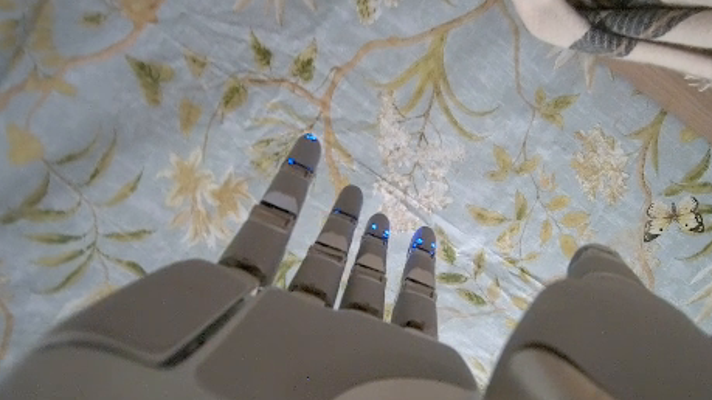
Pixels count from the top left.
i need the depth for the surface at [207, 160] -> 42.8cm
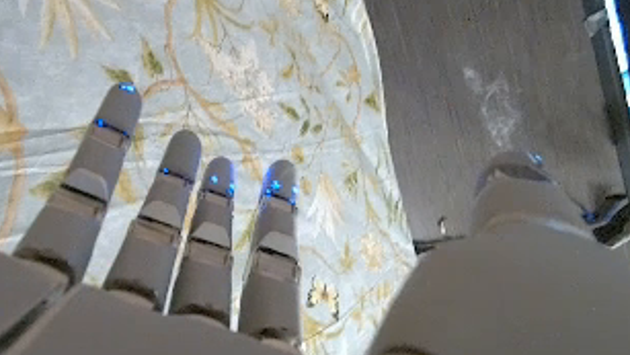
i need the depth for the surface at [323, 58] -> 83.0cm
